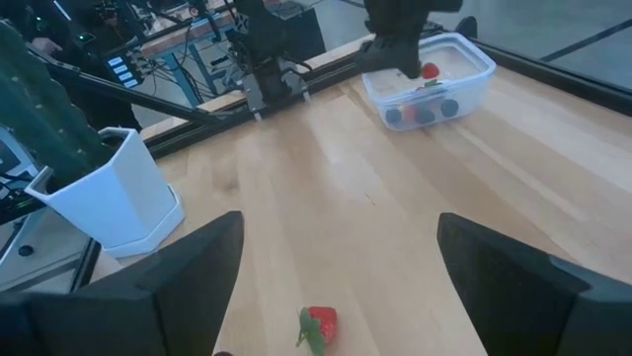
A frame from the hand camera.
the white pot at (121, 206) offset left or right of the jaws ... left: 25.3 centimeters
forward distance from the jaw tips along the gripper's axis to the white pot ... 26.0 centimeters
